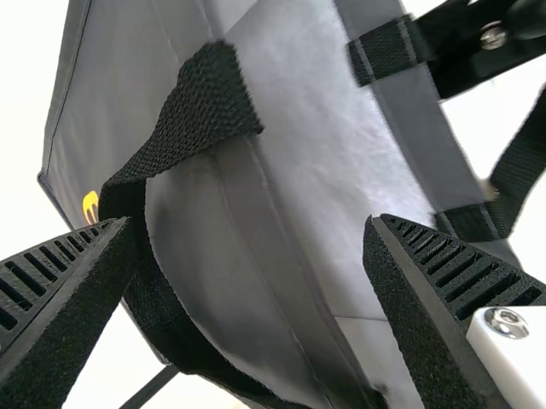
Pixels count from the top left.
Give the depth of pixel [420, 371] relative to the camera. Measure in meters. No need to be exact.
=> 0.07
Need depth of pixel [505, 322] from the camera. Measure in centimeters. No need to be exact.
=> 6
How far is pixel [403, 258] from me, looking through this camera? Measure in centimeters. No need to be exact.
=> 9
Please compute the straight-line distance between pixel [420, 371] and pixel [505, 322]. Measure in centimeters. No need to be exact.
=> 2
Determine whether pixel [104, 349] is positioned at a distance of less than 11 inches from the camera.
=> No.
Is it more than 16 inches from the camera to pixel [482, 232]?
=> No.
